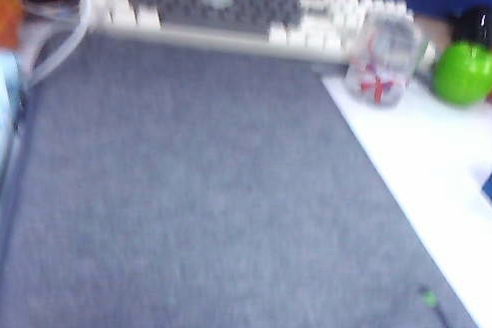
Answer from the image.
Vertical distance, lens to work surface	244 mm
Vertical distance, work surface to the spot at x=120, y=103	16 mm
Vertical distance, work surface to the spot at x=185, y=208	18 mm
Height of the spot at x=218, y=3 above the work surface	42 mm
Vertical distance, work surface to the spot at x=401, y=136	0 mm
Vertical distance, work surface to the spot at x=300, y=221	20 mm
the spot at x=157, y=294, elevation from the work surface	19 mm
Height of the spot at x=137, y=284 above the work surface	18 mm
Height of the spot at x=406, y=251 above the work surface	20 mm
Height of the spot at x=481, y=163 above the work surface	0 mm
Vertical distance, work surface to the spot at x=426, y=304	25 mm
